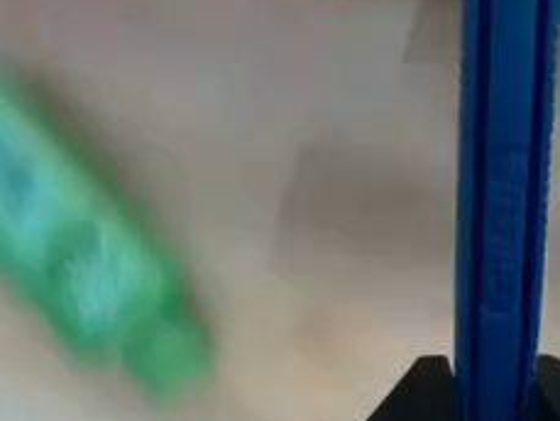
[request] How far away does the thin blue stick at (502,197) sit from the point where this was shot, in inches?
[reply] 3.2 in or so.
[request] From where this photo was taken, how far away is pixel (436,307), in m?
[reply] Roughly 0.222 m.
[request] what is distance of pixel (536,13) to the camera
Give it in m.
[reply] Estimated at 0.078 m.
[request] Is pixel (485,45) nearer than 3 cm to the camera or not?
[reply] No.
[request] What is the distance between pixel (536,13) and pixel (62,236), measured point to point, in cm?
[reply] Estimated: 16.2 cm.
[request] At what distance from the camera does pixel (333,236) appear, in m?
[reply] Close to 0.226 m.
